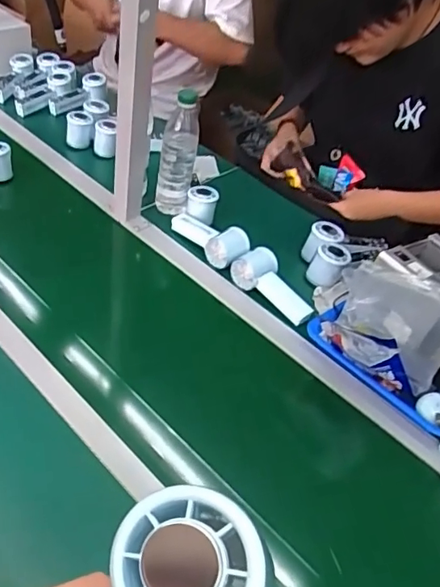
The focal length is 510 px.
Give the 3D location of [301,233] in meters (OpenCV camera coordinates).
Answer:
(0.136, -0.098, 0.998)

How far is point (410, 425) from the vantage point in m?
0.75

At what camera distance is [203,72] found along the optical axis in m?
1.66

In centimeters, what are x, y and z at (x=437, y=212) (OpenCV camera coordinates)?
(39.3, -13.6, 108.7)

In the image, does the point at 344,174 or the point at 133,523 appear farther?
the point at 344,174

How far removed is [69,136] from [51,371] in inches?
22.07

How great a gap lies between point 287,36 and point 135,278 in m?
0.56

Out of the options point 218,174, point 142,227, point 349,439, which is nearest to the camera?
point 349,439

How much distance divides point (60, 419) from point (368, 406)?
479 millimetres

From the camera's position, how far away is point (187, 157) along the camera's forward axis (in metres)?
0.92

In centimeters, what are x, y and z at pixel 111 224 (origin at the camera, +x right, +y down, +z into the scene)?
(-21.8, -12.7, 99.6)

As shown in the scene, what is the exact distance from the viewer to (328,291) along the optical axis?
927mm

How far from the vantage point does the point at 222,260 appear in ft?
2.99

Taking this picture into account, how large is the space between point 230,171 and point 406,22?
375 millimetres

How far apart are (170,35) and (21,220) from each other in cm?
74.4

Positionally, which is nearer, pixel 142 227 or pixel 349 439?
pixel 349 439

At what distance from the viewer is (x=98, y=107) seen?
3.800 ft

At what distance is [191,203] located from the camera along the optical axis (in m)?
0.98

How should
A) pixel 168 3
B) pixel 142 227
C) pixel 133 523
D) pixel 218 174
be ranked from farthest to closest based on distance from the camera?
pixel 168 3
pixel 218 174
pixel 142 227
pixel 133 523

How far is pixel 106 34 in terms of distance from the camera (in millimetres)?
1657

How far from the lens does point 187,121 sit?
94.6 cm

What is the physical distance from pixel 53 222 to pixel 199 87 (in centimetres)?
92.4
